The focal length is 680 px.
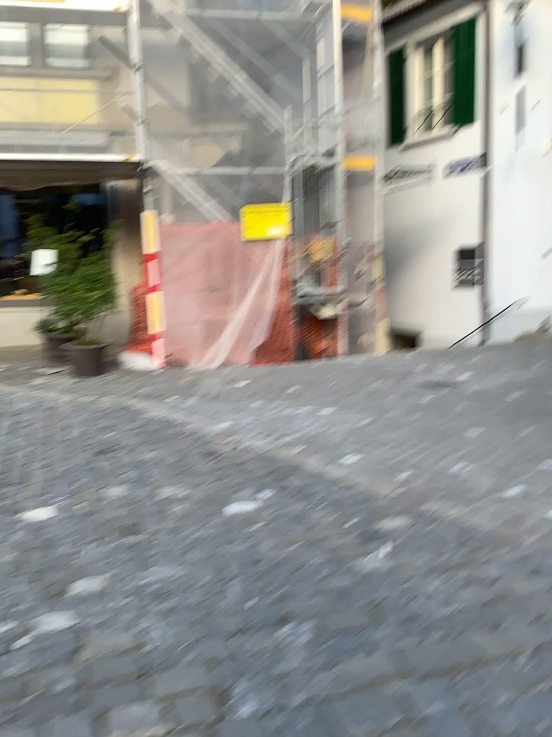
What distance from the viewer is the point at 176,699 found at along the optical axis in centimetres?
195

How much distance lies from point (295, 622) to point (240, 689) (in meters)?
0.40

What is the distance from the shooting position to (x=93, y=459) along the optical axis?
14.7 ft

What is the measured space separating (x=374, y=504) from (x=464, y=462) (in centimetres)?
94

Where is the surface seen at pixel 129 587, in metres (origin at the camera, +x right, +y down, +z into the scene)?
(-0.57, 0.85, 2.63)

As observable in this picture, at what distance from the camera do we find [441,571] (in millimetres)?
2744

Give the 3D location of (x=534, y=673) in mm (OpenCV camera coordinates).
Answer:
(780, 921, 2060)

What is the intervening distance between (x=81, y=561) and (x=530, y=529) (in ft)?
6.66

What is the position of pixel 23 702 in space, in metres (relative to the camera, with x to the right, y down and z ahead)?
(-0.71, 0.94, 1.92)

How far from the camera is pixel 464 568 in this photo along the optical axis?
2773 millimetres

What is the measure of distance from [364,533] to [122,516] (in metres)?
1.21

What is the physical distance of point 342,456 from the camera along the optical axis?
4.49 metres

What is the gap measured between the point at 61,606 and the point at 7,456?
241 centimetres

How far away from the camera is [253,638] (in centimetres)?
225

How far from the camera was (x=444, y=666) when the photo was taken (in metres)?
2.09

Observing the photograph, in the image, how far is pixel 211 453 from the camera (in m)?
4.64

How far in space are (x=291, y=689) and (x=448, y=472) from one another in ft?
7.57

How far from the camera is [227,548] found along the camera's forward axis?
2.99 m
